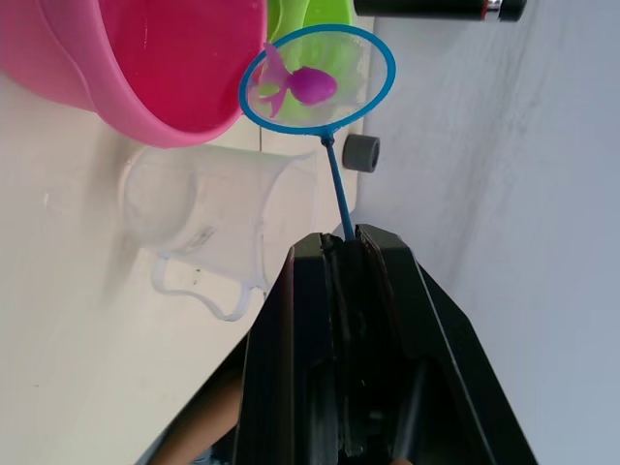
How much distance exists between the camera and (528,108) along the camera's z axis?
23.18 inches

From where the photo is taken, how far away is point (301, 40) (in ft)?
0.623

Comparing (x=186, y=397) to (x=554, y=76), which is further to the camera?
(x=554, y=76)

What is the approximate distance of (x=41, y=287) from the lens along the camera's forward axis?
218 millimetres

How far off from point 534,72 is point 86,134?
612mm

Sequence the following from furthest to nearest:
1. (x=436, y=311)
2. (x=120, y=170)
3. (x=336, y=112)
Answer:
(x=120, y=170) → (x=336, y=112) → (x=436, y=311)

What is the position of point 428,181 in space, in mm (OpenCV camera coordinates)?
(222, -91, 708)

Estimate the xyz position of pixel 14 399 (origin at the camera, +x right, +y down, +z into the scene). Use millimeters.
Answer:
(-176, 101, 221)

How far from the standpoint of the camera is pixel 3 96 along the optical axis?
0.579 feet

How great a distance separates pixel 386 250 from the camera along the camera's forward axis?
0.072 meters

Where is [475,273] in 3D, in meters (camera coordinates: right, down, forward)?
(0.330, 0.087, 0.753)

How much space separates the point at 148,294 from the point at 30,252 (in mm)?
100

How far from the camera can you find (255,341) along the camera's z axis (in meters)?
0.065

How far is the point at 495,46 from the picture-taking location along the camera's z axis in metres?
0.570

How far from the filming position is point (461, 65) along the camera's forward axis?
60.1 centimetres

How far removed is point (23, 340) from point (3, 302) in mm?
29

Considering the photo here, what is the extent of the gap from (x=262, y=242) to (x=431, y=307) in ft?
0.554

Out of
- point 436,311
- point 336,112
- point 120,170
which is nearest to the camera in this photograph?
point 436,311

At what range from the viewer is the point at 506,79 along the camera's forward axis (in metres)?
0.584

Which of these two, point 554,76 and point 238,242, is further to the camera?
point 554,76

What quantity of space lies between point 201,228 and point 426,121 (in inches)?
21.12

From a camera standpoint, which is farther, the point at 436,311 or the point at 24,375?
the point at 24,375
